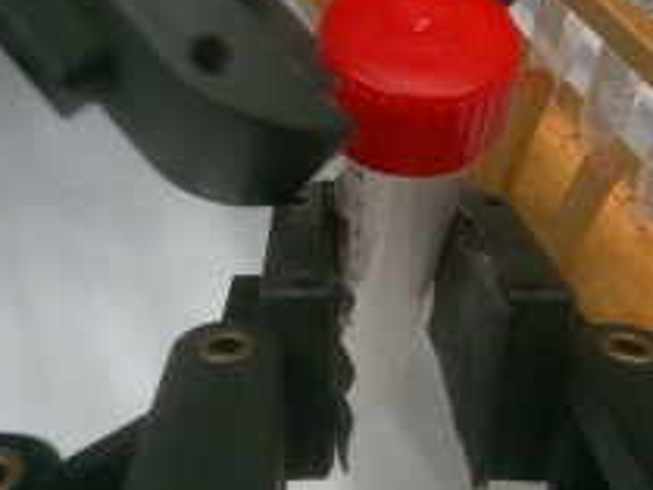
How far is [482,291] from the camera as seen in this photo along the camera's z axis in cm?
7.8

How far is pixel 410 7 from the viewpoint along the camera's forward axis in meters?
0.056

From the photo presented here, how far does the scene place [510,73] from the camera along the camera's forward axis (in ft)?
0.174

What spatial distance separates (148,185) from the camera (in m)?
0.250

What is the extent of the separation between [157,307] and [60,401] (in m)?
0.040

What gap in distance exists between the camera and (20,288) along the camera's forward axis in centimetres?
22.8

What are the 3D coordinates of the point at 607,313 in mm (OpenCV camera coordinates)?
(85, 21, 207)

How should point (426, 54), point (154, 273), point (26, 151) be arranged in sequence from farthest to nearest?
point (26, 151), point (154, 273), point (426, 54)

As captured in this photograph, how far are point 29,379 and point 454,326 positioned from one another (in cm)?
16.8

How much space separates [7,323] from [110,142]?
0.257 feet

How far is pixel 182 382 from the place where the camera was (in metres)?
0.066

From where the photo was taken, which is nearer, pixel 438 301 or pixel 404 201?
pixel 404 201

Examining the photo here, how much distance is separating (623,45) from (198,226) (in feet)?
0.482

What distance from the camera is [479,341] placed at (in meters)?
0.080

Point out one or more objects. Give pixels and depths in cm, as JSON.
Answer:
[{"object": "red-capped tube", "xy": [420, 67], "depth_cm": 5.2}]

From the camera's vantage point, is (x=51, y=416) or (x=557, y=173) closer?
(x=51, y=416)

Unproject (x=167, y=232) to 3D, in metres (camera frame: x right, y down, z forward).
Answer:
(-0.056, -0.005, 0.239)

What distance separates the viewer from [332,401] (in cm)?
7.9
